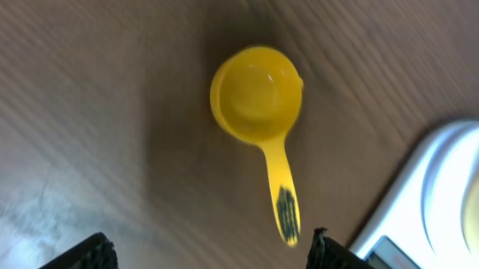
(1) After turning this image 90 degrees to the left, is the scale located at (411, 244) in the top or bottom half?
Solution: top
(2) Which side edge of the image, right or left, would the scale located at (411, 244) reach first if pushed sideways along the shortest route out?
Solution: right
